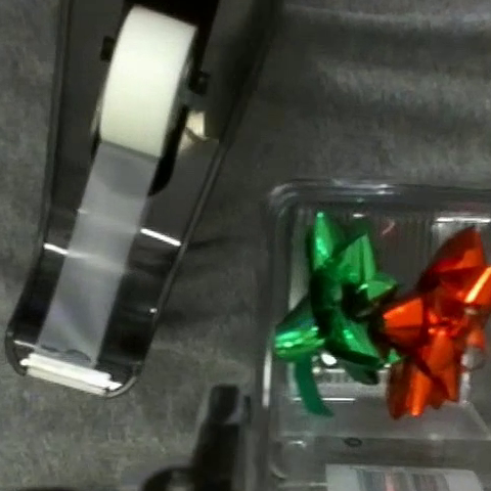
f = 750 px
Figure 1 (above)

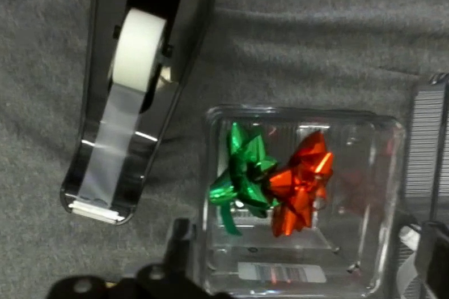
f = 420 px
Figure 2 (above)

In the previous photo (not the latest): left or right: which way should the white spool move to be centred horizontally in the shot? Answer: right
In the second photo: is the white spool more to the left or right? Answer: left
